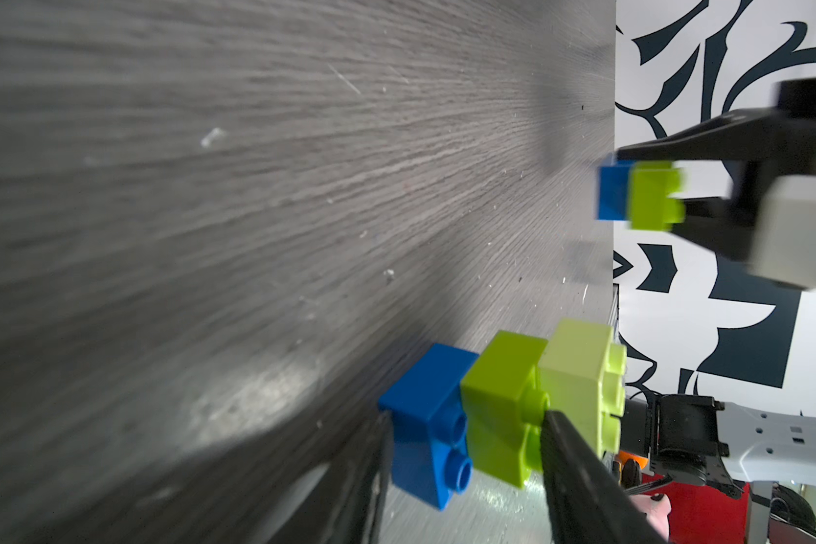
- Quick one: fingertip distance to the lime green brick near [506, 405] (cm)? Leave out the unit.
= 2.1
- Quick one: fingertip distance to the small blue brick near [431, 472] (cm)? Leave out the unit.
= 1.4
